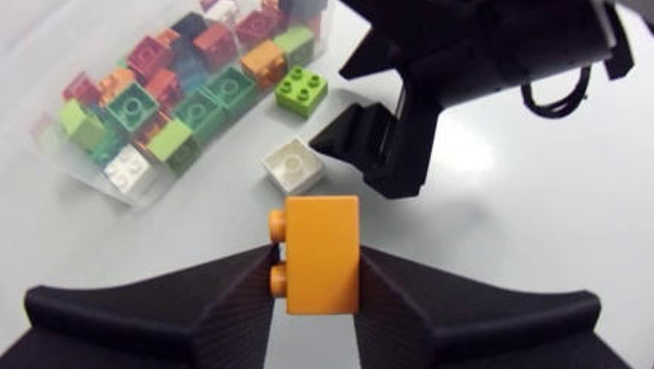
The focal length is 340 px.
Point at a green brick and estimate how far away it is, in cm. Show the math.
Pixel: (301, 89)
Opposite edges: (281, 82), (320, 101)
Size in pixels = √((320 − 281)² + (101 − 82)²) = 43 px
Physical size ≈ 3.6 cm
Depth = focal length × physical size ÷ size in pixels = 340 × 3.6 ÷ 43 = 28.5 cm
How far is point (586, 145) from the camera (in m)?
0.253
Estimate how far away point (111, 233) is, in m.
0.237
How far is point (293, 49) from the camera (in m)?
0.268
